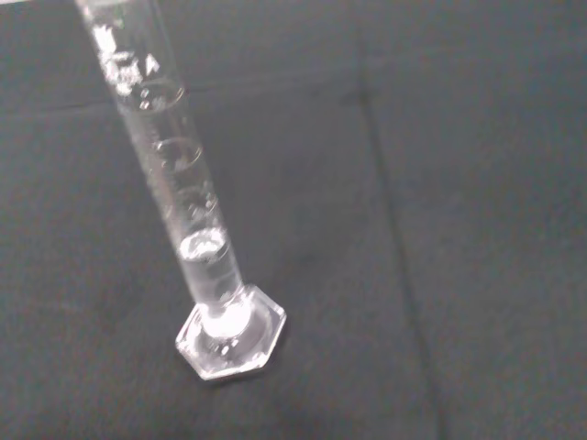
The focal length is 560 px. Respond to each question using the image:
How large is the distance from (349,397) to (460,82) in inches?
12.48

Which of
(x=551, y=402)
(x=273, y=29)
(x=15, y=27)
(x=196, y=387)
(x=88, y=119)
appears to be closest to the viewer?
(x=551, y=402)

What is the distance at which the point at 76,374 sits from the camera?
0.323 metres

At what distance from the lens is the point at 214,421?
290mm

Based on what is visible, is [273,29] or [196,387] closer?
[196,387]

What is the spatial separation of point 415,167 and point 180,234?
212mm

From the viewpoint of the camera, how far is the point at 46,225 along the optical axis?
0.426 metres

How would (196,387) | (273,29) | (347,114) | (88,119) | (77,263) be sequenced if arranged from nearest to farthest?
(196,387), (77,263), (347,114), (88,119), (273,29)

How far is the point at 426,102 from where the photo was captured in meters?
0.480

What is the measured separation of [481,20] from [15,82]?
1.639 feet

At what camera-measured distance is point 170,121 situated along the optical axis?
228 mm

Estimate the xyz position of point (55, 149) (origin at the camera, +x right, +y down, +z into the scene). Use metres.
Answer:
(-0.214, -0.063, 0.503)

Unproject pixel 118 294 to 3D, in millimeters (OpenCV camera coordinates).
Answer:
(-114, 48, 364)

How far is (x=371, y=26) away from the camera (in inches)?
23.62

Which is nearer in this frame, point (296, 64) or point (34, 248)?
point (34, 248)

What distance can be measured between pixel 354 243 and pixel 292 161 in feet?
0.346

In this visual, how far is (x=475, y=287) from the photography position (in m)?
0.330

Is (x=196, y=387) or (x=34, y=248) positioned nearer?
(x=196, y=387)

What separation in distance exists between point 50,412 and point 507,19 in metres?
0.531

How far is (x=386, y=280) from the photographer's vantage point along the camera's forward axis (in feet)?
1.126

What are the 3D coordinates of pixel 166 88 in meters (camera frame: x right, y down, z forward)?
(-0.051, -0.052, 0.220)

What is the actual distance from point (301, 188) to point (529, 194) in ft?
0.519

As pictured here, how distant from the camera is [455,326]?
1.025 ft
